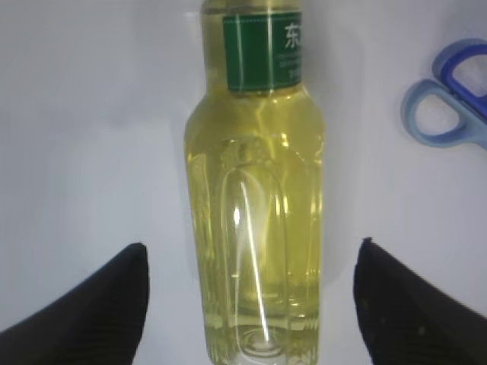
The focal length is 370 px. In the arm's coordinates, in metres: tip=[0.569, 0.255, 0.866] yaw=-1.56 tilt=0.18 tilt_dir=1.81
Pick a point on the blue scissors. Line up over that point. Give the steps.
Blue scissors: pixel (470, 106)
Where the gripper would land: (266, 209)
Gap right in the image ~ 0.087 m
Gap up in the image ~ 0.034 m
Image right, in the arm's axes = (cos(yaw), sin(yaw)) = (cos(-1.56), sin(-1.56)) = (0.011, -1.000)
Image up, in the arm's axes = (-sin(yaw), cos(yaw)) = (1.000, 0.011)
Move = gap right * image right + gap up * image up = 0.087 * (0.011, -1.000) + 0.034 * (1.000, 0.011) = (0.035, -0.087) m
Target = tip + move = (0.569, 0.255) + (0.035, -0.087) = (0.604, 0.168) m
Distance to move = sqrt(0.035**2 + (-0.087)**2) = 0.094 m
Lined up to begin with (within 0.02 m)? 0.094 >= 0.02, so no
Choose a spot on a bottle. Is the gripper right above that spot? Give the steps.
Bottle: pixel (254, 138)
Where the gripper would land: (266, 209)
Gap right in the image ~ -0.006 m
Gap up in the image ~ 0.031 m
Image right, in the arm's axes = (cos(yaw), sin(yaw)) = (cos(-1.56), sin(-1.56)) = (0.011, -1.000)
Image up, in the arm's axes = (-sin(yaw), cos(yaw)) = (1.000, 0.011)
Move = gap right * image right + gap up * image up = -0.006 * (0.011, -1.000) + 0.031 * (1.000, 0.011) = (0.031, 0.006) m
Target = tip + move = (0.569, 0.255) + (0.031, 0.006) = (0.600, 0.261) m
Distance to move = sqrt(0.031**2 + 0.006**2) = 0.032 m
Lined up (within 0.02 m)? 0.032 >= 0.02, so no
